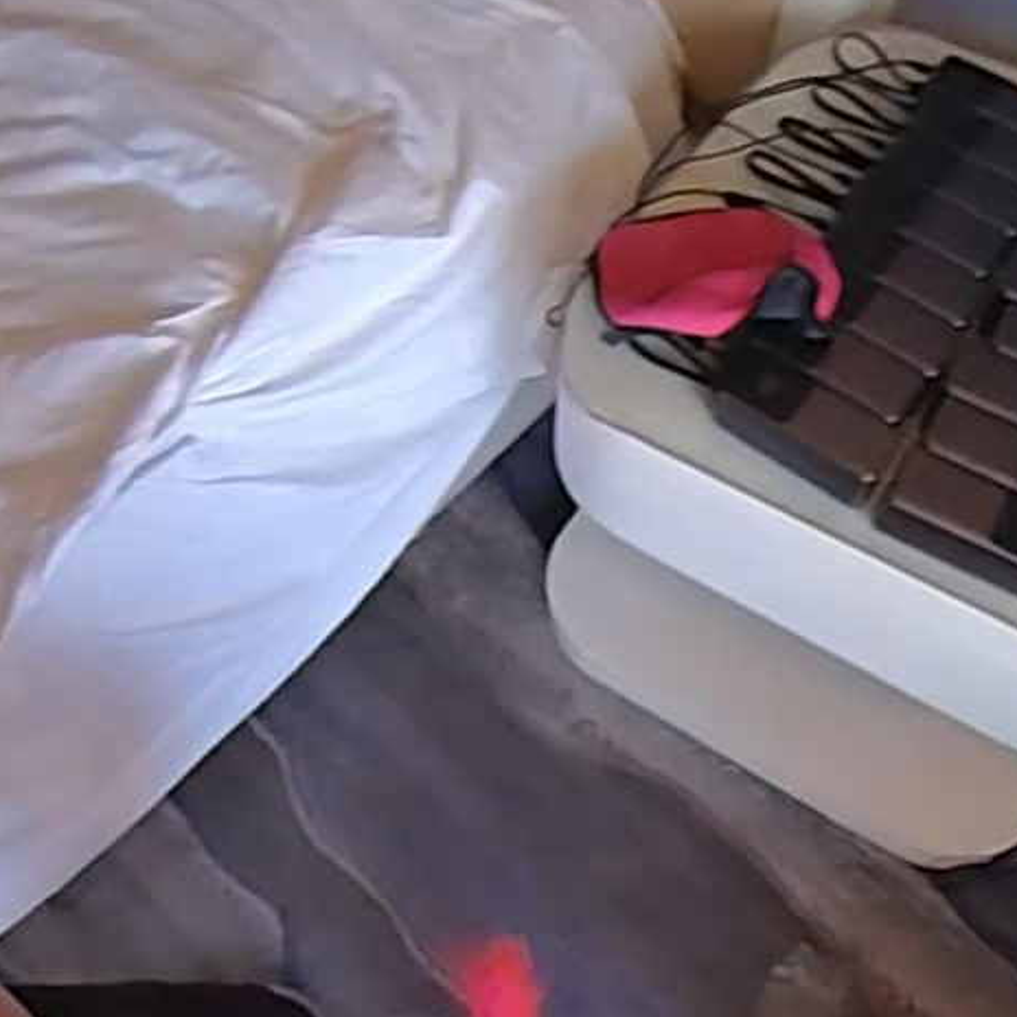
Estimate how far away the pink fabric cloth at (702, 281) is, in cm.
95.7
